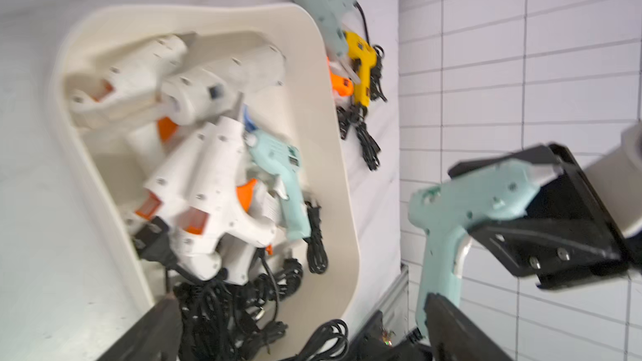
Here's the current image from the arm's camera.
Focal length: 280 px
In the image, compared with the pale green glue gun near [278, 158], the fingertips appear lower.
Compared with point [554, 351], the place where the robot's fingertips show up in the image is higher.
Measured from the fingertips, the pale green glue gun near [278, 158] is 0.216 m away.
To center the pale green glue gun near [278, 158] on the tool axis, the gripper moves 0.016 m left and 0.059 m down.
